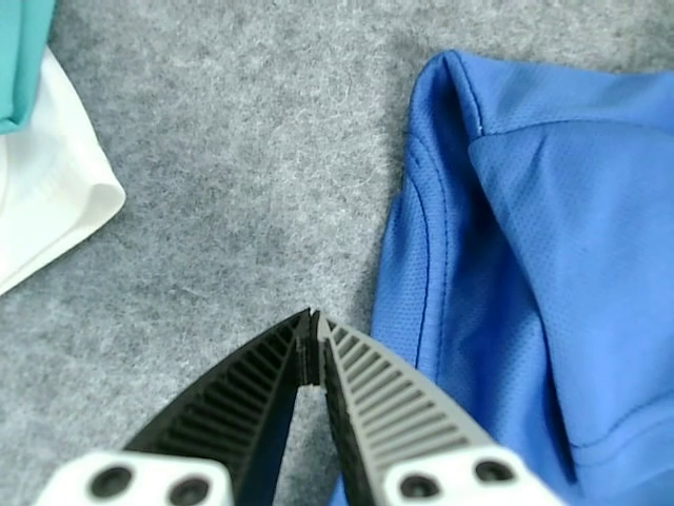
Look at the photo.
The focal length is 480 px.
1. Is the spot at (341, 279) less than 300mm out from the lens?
yep
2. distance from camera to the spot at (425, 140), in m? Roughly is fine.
The camera is 0.14m from the spot at (425, 140).
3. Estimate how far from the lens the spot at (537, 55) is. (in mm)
Estimated at 145mm.
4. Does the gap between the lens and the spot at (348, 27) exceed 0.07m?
yep
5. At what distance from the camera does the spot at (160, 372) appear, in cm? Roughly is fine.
Looks like 14cm.
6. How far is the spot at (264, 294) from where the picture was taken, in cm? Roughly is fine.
Roughly 14cm.
